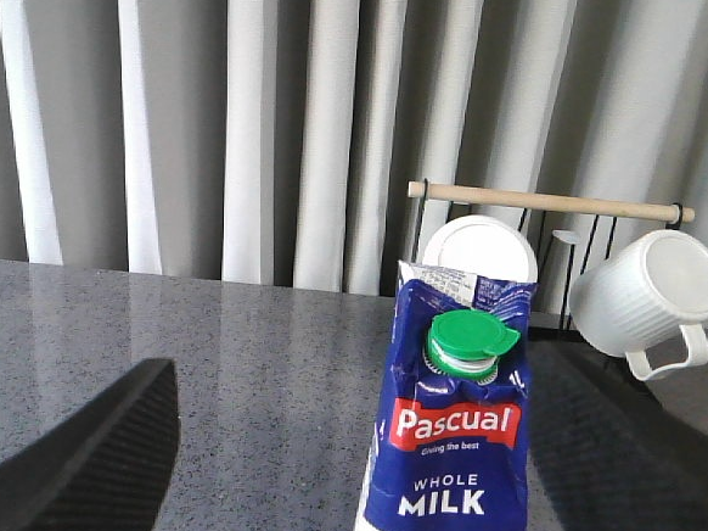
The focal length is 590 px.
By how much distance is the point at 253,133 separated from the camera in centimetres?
61.6

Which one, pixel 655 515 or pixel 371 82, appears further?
pixel 371 82

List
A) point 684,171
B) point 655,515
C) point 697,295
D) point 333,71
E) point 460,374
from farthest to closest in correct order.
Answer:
1. point 684,171
2. point 333,71
3. point 697,295
4. point 460,374
5. point 655,515

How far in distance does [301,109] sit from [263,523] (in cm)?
41.3

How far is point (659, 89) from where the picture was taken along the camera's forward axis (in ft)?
1.807

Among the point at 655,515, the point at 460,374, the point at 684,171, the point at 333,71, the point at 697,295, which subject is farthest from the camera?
the point at 684,171

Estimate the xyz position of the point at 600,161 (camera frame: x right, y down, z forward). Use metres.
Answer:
(0.250, -0.106, 0.598)

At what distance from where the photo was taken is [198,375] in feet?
1.726

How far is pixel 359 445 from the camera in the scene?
46.1 centimetres

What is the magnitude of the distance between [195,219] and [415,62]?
11.85 inches

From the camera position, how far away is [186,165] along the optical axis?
2.136 ft

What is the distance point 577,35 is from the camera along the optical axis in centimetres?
57.6

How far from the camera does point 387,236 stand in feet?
2.192

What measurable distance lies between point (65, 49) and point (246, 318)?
0.328 metres

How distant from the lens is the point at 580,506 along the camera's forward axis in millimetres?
90

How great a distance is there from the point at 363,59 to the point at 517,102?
0.156m

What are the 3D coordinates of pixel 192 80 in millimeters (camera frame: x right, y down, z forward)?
(-168, -192, 620)

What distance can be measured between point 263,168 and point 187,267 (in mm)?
158

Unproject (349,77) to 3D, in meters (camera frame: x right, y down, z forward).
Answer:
(-0.004, -0.183, 0.573)

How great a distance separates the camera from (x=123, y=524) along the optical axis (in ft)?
0.273

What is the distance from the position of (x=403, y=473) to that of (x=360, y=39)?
17.66 inches

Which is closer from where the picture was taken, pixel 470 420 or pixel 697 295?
pixel 470 420

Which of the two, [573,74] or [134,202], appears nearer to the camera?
[573,74]
